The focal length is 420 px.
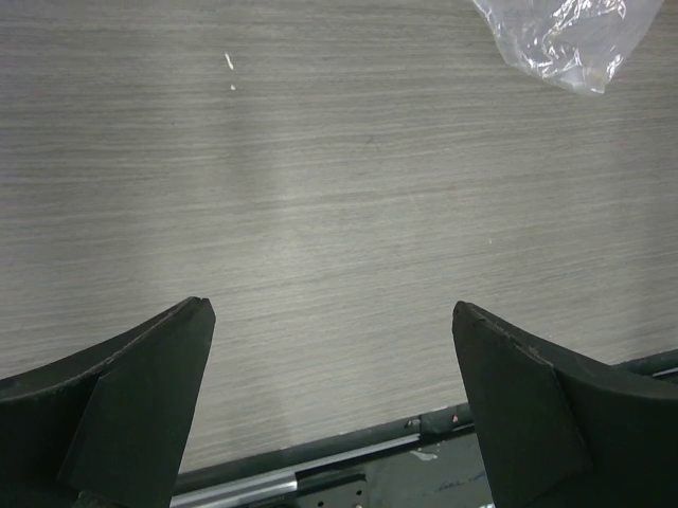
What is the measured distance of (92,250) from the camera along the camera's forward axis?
297mm

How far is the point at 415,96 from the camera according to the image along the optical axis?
13.40 inches

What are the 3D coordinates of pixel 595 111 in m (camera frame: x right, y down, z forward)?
(0.247, -0.140, 0.397)

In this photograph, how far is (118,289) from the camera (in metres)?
0.309

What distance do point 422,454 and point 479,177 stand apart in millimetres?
291

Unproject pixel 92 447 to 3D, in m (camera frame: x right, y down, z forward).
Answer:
(-0.046, 0.036, 0.077)

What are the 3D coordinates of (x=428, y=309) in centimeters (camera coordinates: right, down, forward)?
(8.4, 5.1, 39.6)

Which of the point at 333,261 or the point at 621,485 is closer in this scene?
the point at 621,485

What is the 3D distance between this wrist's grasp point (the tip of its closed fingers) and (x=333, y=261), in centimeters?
20.6

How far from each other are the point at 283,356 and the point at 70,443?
0.975 feet

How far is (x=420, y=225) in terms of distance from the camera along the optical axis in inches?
14.61

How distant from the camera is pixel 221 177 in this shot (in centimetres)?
31.1

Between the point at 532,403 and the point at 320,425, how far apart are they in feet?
1.099

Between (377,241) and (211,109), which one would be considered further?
(377,241)

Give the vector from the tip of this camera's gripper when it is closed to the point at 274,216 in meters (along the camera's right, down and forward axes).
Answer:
(-0.048, -0.050, 0.181)

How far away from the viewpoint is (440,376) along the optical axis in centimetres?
42.0

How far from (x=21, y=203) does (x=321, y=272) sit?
0.219m

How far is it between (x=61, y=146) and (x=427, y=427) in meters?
0.410

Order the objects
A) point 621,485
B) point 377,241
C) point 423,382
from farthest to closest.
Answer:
point 423,382, point 377,241, point 621,485

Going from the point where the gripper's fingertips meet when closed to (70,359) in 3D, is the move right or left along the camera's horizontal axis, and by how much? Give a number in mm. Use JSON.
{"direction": "left", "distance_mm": 57}

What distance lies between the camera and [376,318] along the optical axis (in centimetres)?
38.1

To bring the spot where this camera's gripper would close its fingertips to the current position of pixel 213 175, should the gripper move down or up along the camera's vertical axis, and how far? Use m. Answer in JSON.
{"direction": "up", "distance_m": 0.079}

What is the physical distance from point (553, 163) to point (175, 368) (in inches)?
15.60

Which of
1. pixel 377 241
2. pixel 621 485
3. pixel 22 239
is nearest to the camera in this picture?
pixel 621 485

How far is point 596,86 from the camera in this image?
0.390 meters

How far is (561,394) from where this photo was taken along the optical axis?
0.078 metres

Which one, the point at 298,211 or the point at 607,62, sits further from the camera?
the point at 607,62
